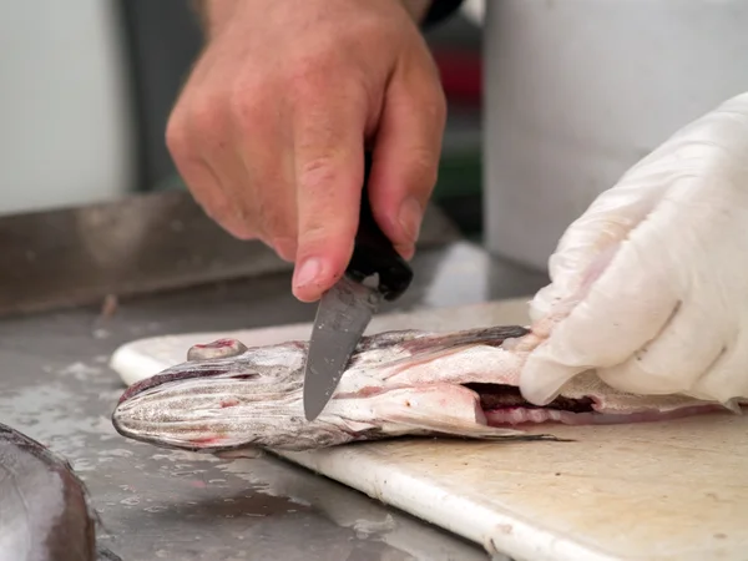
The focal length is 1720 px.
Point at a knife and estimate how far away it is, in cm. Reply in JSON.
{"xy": [352, 304], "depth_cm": 80.2}
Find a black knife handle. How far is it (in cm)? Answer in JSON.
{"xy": [377, 251], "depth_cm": 84.7}
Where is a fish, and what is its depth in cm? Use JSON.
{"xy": [370, 395], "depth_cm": 74.3}
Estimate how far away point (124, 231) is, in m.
1.144
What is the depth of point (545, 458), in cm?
72.3
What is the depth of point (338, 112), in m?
0.838
